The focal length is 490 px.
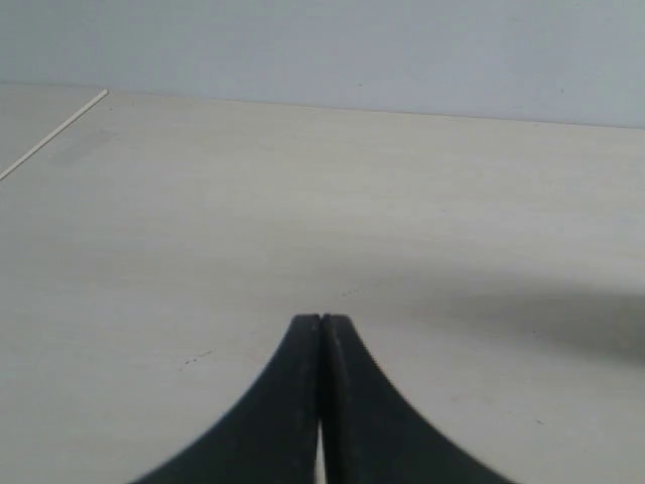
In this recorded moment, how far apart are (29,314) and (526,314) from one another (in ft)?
1.184

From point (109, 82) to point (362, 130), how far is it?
35.9 cm

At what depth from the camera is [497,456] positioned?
27.9 cm

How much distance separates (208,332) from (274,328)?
4.6cm

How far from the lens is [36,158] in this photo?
1.772 ft

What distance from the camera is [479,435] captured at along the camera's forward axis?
28.9 cm

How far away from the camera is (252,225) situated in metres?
0.451

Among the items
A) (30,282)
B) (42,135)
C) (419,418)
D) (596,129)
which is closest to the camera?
(419,418)

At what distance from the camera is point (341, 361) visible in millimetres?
92

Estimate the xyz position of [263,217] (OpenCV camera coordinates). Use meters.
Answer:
(-0.054, -0.002, 0.463)

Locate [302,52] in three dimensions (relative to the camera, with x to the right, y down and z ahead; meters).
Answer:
(-0.023, -0.212, 0.633)

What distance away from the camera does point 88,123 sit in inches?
24.23

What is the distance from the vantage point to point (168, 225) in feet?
1.475

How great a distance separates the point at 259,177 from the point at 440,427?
312mm

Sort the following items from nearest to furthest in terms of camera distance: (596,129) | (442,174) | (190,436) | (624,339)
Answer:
(190,436)
(624,339)
(442,174)
(596,129)

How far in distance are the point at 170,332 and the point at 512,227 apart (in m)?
0.312

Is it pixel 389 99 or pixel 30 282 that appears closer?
pixel 30 282

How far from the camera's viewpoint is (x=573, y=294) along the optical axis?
387 mm

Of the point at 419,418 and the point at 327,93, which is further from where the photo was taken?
the point at 327,93

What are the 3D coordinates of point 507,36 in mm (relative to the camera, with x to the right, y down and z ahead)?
(222, -217, 594)

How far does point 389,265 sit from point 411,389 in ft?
0.390

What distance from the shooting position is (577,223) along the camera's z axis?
46.8cm

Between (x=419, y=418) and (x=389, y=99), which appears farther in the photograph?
(x=389, y=99)
